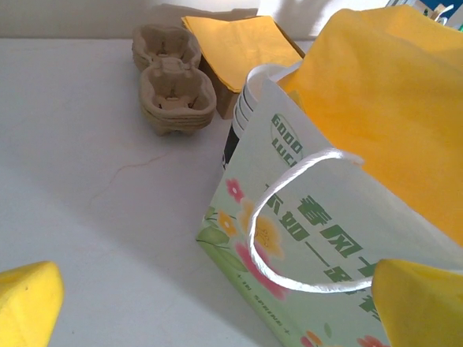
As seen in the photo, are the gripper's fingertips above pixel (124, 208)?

no

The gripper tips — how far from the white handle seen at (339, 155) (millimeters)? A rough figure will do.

99 millimetres

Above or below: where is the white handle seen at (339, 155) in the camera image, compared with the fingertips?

above

